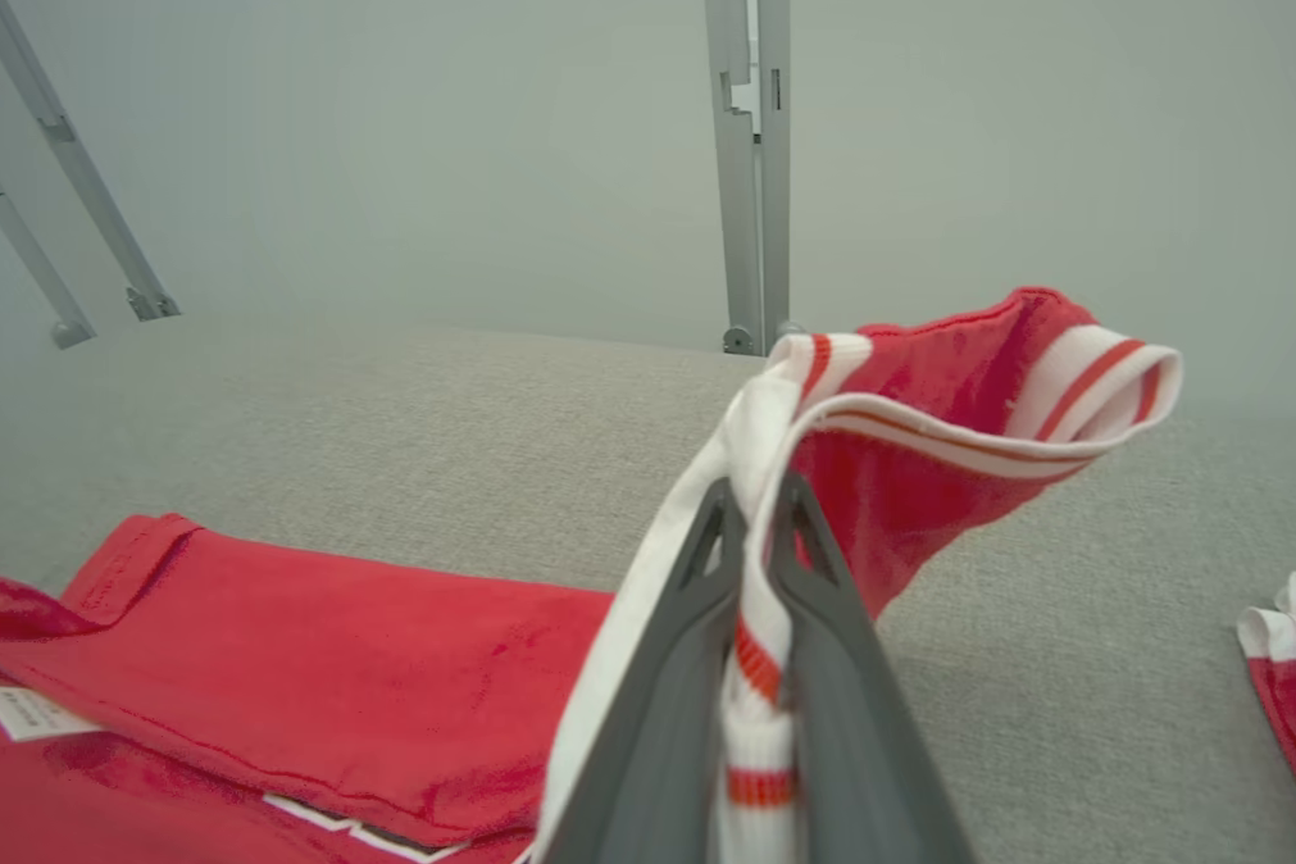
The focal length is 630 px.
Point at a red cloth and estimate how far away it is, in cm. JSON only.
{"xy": [300, 678], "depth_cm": 22.5}
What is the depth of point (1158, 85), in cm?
51.6
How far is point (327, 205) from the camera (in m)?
0.825
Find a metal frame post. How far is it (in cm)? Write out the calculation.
Position in the image: (747, 166)
Edge pixels: (718, 170), (789, 167)
Size in the image = √((789 - 718)² + (170 - 167)²) = 71 px
Real size ≈ 7.5 cm
Depth = focal length × real size / size in the image = 630 × 7.5 / 71 = 66.5 cm
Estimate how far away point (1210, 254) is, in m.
0.576
